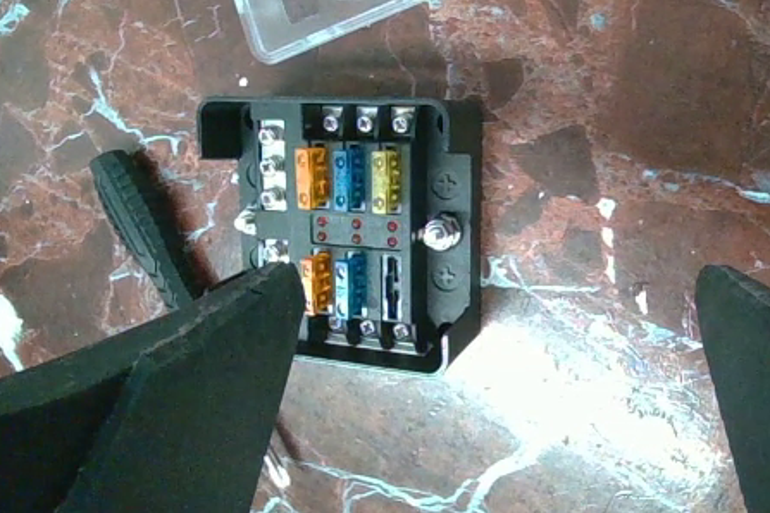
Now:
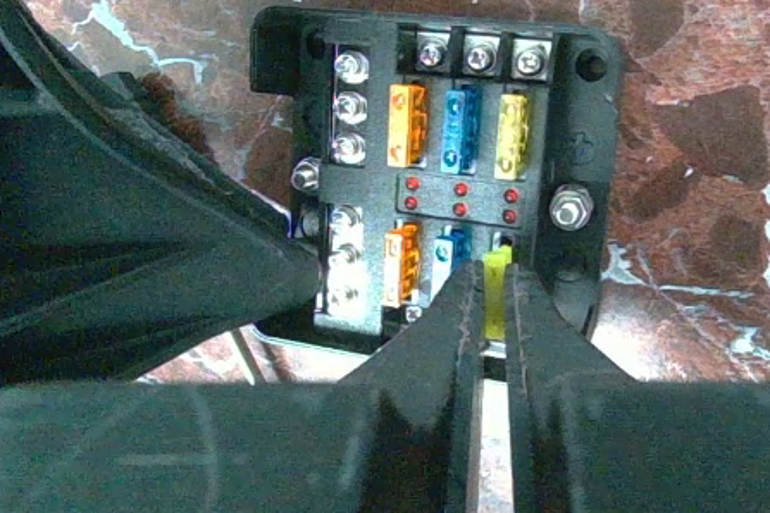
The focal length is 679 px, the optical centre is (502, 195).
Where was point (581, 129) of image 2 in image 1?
[444, 172]
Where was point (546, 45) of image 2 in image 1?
[412, 110]
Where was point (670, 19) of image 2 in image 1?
[514, 79]
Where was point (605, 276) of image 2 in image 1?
[487, 282]
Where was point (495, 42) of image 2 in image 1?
[374, 110]
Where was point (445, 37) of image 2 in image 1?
[339, 109]
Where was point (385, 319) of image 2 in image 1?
[310, 326]
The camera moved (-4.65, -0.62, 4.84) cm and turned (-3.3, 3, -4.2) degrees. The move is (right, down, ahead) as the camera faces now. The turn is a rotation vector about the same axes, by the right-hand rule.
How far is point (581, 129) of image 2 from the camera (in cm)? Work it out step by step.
In image 1: (444, 172)
Lens distortion: small
Corrected for the turn = (444, 172) rotated by (3.3, -3, 4.2) degrees = (411, 127)
Parallax in x = 411 - 581 = -170 px
Pixels from centre = 411 - 502 = -91 px
Depth = (focal length · move right - pixels from centre · move ahead) / parallax = (679 · (-4.65) - (-91) · 4.84) / (-170) = (-3157.35 - (-440.44)) / (-170) = -2716.91 / (-170) = 16.0 cm
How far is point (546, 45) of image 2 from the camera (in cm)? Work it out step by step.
In image 1: (412, 110)
Lens distortion: small
Corrected for the turn = (412, 110) rotated by (3.3, -3, 4.2) degrees = (383, 61)
Parallax in x = 383 - 546 = -163 px
Pixels from centre = 383 - 502 = -119 px
Depth = (focal length · move right - pixels from centre · move ahead) / parallax = (679 · (-4.65) - (-119) · 4.84) / (-163) = (-3157.35 - (-575.96)) / (-163) = -2581.39 / (-163) = 15.8 cm
